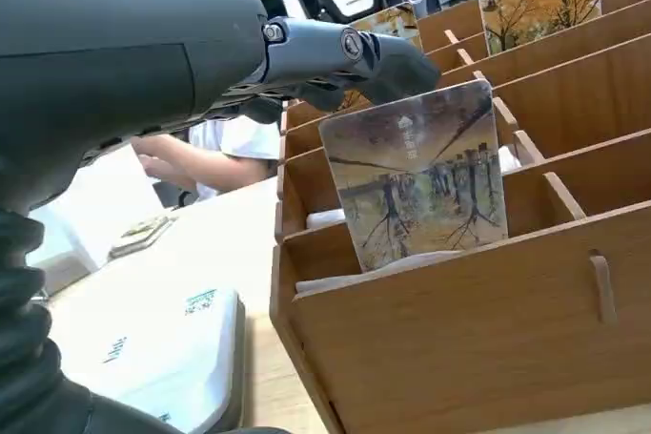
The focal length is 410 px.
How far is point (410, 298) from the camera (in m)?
0.122
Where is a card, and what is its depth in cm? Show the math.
Location: (412, 148)
Opposite edges: (340, 198), (498, 157)
Apparent size = sqrt((498 - 340)^2 + (198 - 157)^2) = 163 px
Physical size ≈ 4.9 cm
Distance from the camera = focal length * physical size / apparent size = 410 * 4.9 / 163 = 12.3 cm
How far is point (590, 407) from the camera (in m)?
0.131
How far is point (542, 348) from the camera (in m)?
0.124
